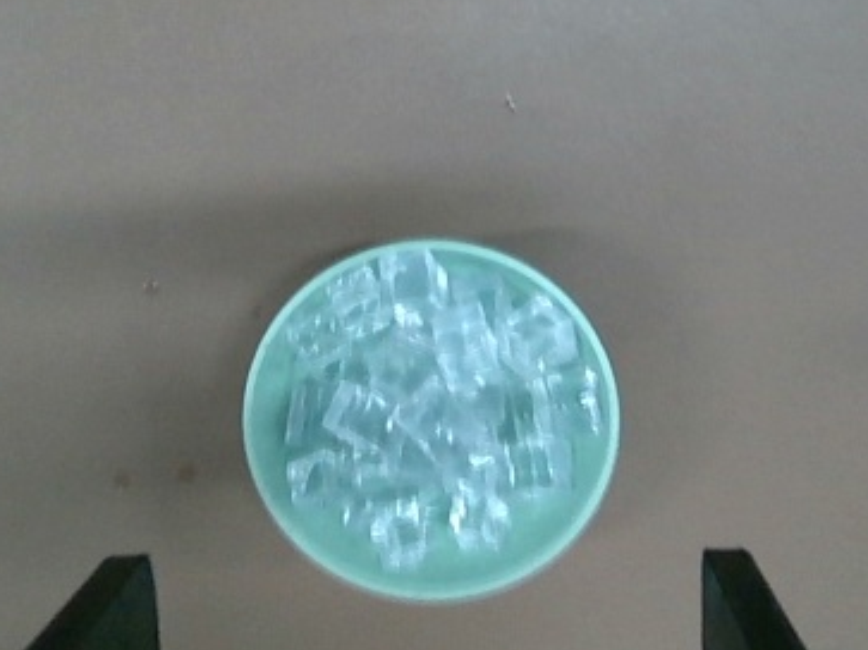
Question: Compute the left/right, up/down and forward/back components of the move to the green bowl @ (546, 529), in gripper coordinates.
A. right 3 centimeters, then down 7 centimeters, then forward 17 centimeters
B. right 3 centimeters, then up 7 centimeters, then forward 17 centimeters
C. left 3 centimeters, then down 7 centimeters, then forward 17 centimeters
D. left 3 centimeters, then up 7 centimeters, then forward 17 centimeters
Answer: A.

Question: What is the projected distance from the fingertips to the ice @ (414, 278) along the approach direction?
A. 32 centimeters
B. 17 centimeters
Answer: B.

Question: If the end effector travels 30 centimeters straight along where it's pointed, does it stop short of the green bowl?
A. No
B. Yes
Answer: A.

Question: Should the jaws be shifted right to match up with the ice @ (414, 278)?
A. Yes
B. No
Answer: B.

